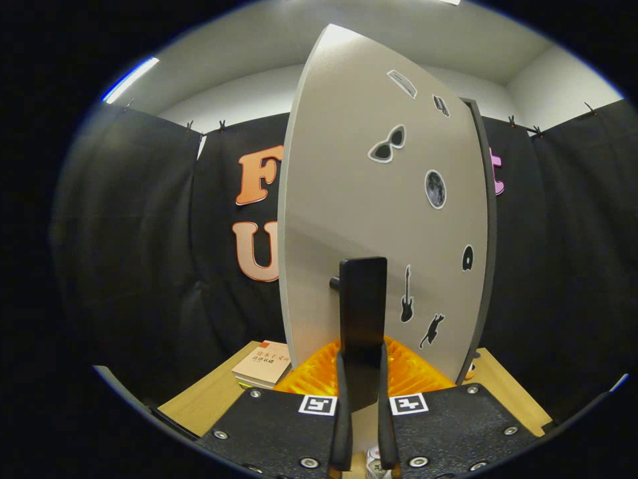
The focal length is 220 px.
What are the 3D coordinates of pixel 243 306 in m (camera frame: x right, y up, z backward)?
(-0.387, -0.368, -0.992)

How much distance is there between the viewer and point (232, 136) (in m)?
1.041

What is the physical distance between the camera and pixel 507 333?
0.671 meters

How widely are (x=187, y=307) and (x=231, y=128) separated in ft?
3.730

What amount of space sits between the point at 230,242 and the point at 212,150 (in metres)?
0.642

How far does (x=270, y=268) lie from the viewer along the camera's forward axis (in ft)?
3.057

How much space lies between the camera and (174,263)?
93.6 centimetres

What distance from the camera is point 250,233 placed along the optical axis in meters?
0.970

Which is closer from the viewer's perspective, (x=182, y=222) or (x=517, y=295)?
(x=517, y=295)

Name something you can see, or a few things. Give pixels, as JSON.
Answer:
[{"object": "shoe cabinet door", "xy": [380, 219]}, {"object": "book", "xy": [262, 364]}, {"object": "desk", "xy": [207, 399]}]

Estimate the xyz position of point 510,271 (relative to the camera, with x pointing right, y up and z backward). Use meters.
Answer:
(0.866, -0.165, -0.705)

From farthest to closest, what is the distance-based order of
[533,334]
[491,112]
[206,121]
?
[206,121] → [491,112] → [533,334]

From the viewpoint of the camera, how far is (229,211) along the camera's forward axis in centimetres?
101.5

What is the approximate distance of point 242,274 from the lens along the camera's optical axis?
0.990 metres

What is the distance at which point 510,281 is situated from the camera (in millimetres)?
702

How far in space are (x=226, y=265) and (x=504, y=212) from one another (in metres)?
1.372

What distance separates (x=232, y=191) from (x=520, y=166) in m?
1.462
